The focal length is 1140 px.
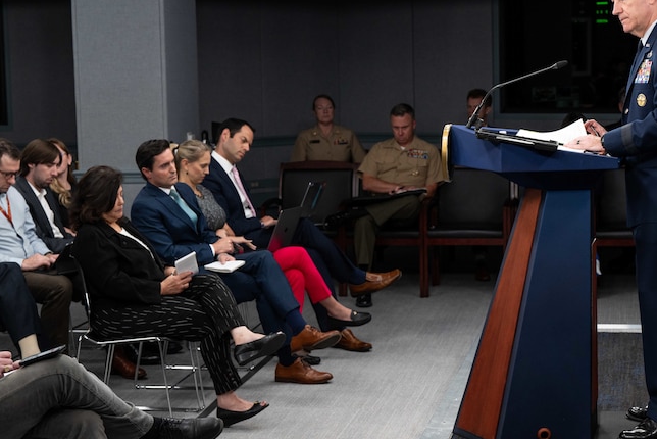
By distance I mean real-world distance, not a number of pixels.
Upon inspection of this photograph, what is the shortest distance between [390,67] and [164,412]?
5609 millimetres

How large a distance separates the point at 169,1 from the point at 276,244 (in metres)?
2.41

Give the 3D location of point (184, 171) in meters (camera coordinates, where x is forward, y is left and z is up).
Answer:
(5.87, 0.74, 0.25)

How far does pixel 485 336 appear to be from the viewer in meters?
4.35

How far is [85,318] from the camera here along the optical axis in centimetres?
713

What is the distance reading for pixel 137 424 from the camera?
3712 millimetres

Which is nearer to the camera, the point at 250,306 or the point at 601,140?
the point at 601,140

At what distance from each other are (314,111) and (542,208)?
16.4 feet

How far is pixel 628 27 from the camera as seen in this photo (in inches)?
160

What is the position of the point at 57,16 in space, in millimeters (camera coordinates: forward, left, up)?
(10149, 2403, 1797)

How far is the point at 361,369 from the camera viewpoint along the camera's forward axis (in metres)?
5.82

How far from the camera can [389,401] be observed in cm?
520

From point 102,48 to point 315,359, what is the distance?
9.77ft

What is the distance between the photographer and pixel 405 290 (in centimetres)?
783

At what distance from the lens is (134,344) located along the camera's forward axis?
18.6 ft

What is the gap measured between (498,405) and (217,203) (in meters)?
2.45

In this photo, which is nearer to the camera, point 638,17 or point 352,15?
point 638,17

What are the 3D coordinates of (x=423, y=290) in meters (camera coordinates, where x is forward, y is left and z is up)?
(7.53, -0.63, -0.47)

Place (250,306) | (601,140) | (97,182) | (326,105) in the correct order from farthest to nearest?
(326,105) > (250,306) > (97,182) > (601,140)

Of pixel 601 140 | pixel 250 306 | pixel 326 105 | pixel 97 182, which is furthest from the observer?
pixel 326 105

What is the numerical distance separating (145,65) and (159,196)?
2378 mm

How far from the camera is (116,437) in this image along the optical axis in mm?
3689

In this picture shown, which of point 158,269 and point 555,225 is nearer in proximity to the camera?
point 555,225
